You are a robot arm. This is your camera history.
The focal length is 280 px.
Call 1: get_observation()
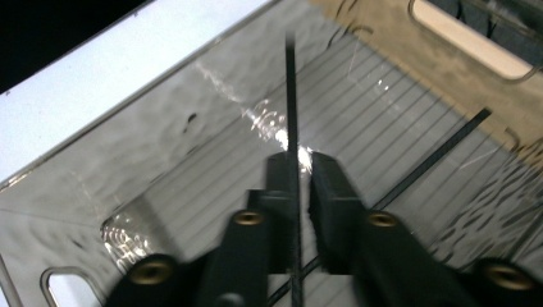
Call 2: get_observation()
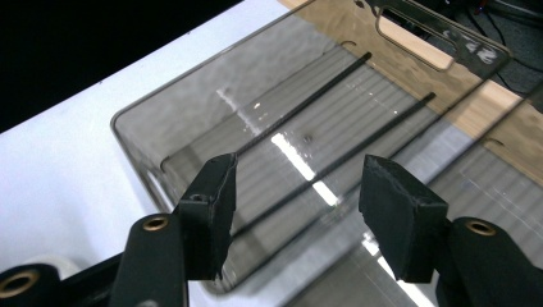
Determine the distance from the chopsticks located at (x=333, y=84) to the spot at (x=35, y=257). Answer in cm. 31.9 centimetres
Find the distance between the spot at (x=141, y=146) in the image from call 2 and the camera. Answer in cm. 23.8 centimetres
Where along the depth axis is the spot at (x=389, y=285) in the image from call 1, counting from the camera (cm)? 5.0 centimetres
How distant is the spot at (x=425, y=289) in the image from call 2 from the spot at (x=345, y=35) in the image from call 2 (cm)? 26.4 centimetres
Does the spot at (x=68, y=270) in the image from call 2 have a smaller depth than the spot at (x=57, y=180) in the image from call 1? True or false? false
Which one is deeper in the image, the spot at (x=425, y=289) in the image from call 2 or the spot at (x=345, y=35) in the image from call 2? the spot at (x=345, y=35) in the image from call 2
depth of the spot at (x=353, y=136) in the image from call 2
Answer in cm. 26.4 centimetres
